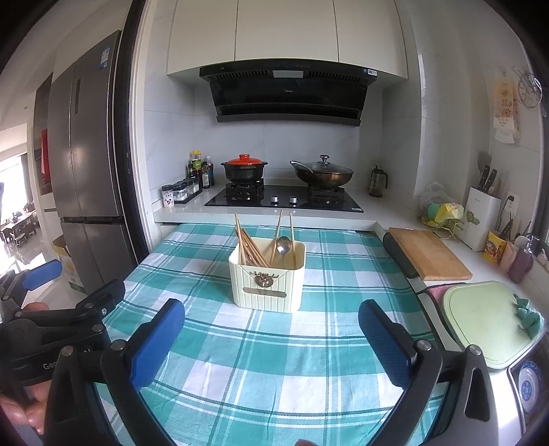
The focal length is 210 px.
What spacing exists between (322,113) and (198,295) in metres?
1.16

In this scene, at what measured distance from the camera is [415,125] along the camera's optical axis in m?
0.73

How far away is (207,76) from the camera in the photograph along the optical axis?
0.81 meters

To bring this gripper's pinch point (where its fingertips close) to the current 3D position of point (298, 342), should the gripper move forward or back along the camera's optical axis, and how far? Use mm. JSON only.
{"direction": "forward", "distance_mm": 263}

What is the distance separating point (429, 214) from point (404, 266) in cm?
40.7

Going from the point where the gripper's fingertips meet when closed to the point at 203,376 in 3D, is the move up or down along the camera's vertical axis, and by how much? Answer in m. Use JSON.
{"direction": "down", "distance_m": 0.219}

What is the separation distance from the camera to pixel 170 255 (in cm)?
68.1

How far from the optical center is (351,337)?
0.39 metres

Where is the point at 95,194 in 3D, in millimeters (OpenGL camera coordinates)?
(-954, 232, -835)

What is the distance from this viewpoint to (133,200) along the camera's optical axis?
81.6 cm

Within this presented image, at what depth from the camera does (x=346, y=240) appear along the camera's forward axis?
2.584 ft

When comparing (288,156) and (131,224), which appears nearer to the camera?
(131,224)

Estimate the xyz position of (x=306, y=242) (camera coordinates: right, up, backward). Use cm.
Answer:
(13.5, -1.9, -77.7)

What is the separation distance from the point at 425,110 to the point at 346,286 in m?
0.89

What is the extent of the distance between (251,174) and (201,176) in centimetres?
40.6

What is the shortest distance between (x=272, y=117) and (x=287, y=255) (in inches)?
38.52

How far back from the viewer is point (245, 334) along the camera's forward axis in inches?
16.17

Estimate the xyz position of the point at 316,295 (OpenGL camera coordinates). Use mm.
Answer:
(118, -151, -521)

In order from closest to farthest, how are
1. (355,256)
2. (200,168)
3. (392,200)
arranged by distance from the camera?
(355,256)
(392,200)
(200,168)

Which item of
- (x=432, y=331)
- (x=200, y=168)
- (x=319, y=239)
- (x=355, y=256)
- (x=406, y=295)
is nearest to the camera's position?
(x=432, y=331)

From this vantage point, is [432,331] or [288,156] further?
[288,156]

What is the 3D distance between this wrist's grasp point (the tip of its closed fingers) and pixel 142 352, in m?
0.08

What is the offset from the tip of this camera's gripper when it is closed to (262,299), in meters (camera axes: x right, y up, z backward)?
(-0.019, -0.103, -0.330)

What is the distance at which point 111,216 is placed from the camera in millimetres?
879

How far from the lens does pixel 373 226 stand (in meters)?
0.83

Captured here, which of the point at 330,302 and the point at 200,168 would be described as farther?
the point at 200,168

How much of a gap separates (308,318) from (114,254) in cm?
113.4
